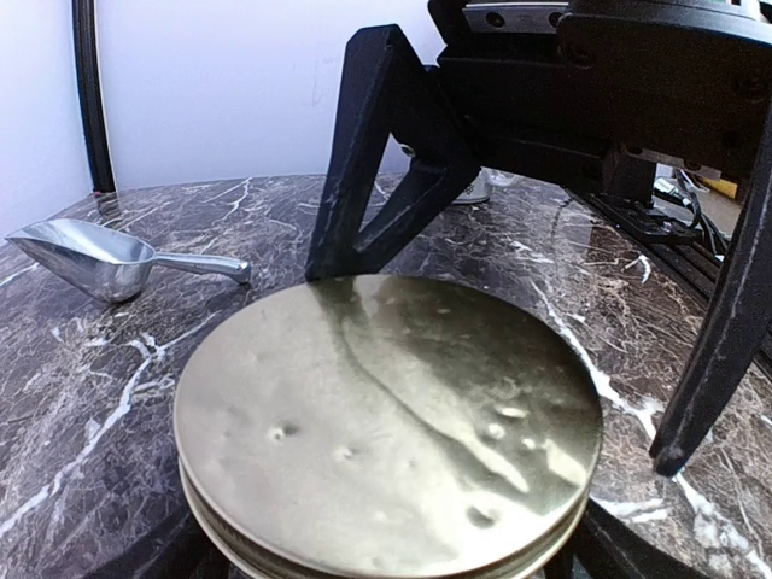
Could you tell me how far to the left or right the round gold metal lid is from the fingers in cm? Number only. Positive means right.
-0.2
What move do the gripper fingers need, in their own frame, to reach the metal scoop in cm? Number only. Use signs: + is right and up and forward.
-16.3, 1.8, 13.5
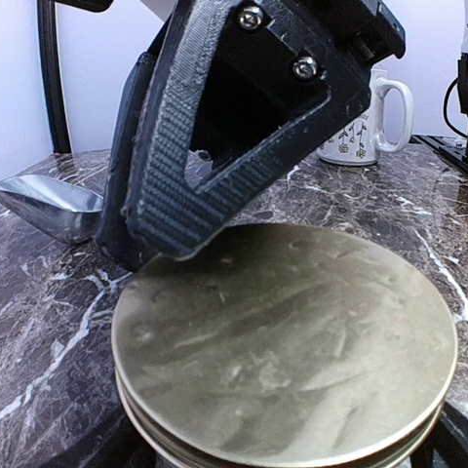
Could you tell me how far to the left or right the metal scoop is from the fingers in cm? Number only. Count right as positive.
-15.4
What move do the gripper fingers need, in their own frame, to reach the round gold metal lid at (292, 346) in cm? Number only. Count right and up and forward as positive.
0.2, 3.8, -1.0
